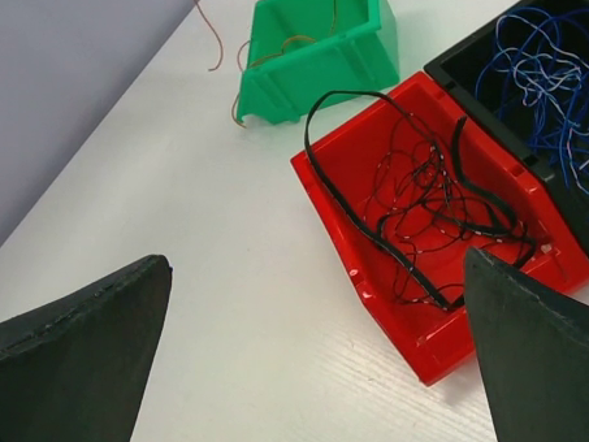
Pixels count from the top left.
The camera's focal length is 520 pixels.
From the camera's viewpoint, the farther of pixel (x=198, y=35) and pixel (x=64, y=406) is pixel (x=198, y=35).
The picture puts pixel (x=518, y=328) at a depth of 4 in.
By my estimate, pixel (x=297, y=429) is 14 in from the camera.
